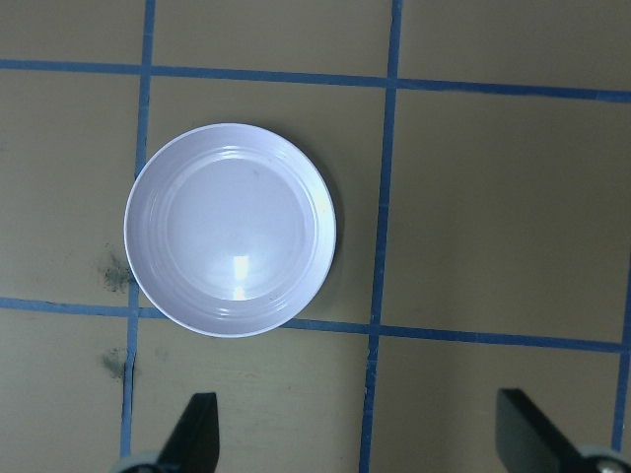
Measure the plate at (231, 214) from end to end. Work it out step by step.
Actual size: about 20.0 cm
Edges: (229, 123), (229, 336)
Size in pixels = 336 - 123 = 213 px
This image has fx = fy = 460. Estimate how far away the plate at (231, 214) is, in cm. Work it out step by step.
Distance from the camera = focal length * actual size / size in pixels = 460 * 20.0 / 213 = 43.2 cm
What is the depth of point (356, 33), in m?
0.440
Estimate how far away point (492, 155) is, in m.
0.437
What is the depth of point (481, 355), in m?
0.441
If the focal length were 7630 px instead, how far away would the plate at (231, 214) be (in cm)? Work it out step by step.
Distance from the camera = focal length * actual size / size in pixels = 7630 * 20.0 / 213 = 716.4 cm
